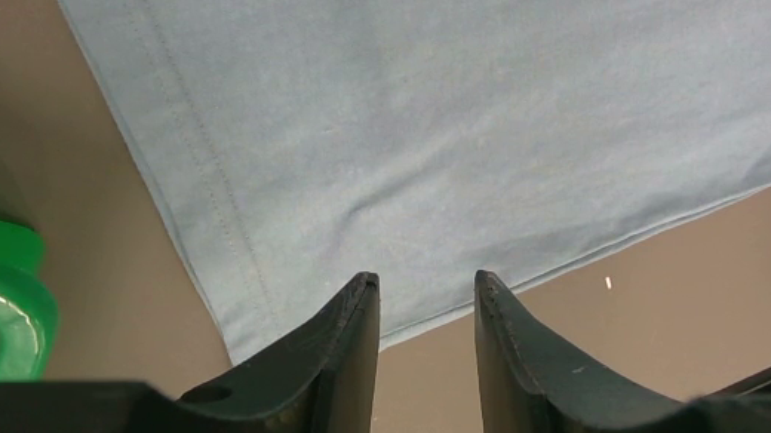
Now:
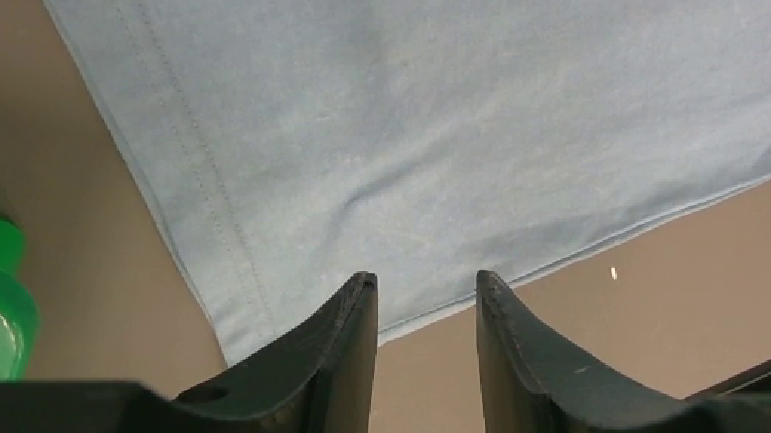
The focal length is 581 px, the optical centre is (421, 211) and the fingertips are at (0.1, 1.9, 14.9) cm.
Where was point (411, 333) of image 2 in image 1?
[411, 339]
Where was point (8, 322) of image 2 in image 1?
[31, 320]
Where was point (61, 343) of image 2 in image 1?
[80, 341]
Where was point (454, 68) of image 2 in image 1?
[452, 85]
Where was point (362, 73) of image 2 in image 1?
[364, 89]
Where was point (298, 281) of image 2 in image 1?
[303, 287]
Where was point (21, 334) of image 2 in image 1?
[43, 332]
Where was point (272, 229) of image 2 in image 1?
[278, 237]
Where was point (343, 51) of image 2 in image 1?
[346, 68]
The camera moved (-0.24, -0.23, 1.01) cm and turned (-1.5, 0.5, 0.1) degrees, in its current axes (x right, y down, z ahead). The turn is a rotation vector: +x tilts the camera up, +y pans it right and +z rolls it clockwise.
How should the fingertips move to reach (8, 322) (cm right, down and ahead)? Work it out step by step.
Match in image 1: (31, 320)
Lens distortion: small
Corrected for the turn = (31, 320) rotated by (1.5, -0.5, -0.1) degrees = (26, 306)
Parallax in x = 26 - 8 = 18 px
Pixels from centre = 26 - 421 = -395 px
Depth = (focal length * move right - pixels from centre * move ahead) / parallax = (581 * (-0.24) - (-395) * 1.01) / 18 = (-139.44 - (-398.95)) / 18 = 259.51 / 18 = 14.4 cm
Right of the camera ~ -10.4 cm
Down from the camera ~ 2.8 cm
Offset = (right, down, depth) - fingertips = (-10.4, 2.8, 14.4) - (0.1, 1.9, 14.9) = (-10.5, 0.9, -0.5) cm
Between the fingers? no
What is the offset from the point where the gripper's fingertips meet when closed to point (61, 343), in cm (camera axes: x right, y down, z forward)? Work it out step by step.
Match in image 1: (80, 341)
Lens distortion: too large to triangulate
Depth by eye ~ 21.4 cm
Right of the camera = (x - centre x) * depth / focal length = (61 - 421) * 21.4 / 581 = -13.3 cm
Down from the camera = (y - centre y) * depth / focal length = (343 - 211) * 21.4 / 581 = 4.9 cm
Offset = (right, down, depth) - fingertips = (-13.3, 4.9, 21.4) - (0.1, 1.9, 14.9) = (-13.4, 3.0, 6.5) cm
Between the fingers? no
